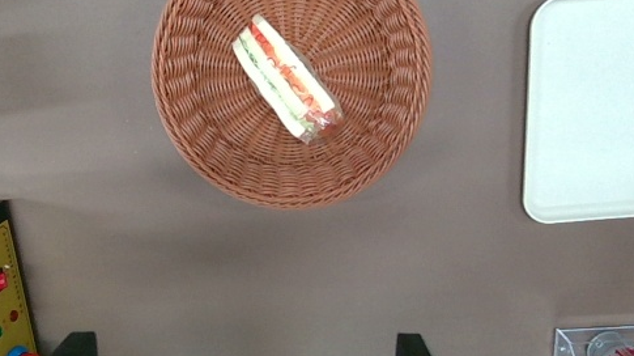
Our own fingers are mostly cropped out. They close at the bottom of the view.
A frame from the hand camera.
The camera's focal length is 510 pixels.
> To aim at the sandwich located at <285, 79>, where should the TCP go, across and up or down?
right 1.1 centimetres; up 9.2 centimetres
